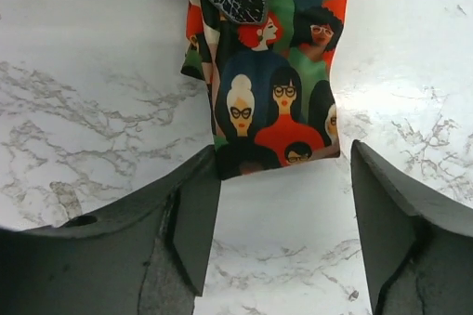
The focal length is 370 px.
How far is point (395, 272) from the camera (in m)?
0.087
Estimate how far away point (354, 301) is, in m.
0.194
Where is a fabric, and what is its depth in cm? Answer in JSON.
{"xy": [264, 72], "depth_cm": 12.4}
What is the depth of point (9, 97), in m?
0.148
